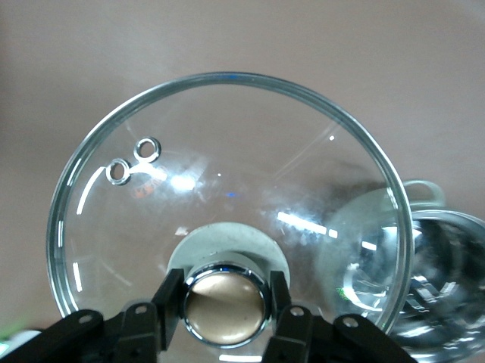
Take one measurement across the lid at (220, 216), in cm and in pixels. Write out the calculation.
Real size ≈ 23.3 cm
Endpoints: (49, 219), (409, 214)
Apparent size = sqrt((409 - 49)^2 + (219 - 214)^2) = 360 px
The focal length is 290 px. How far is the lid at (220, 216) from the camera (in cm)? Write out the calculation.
Distance = focal length * real size / apparent size = 290 * 23.3 / 360 = 18.8 cm
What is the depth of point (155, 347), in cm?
8.7
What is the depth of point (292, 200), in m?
0.20
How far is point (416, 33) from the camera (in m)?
0.44
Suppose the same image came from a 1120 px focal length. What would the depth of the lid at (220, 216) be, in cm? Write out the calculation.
Distance = focal length * real size / apparent size = 1120 * 23.3 / 360 = 72.5 cm
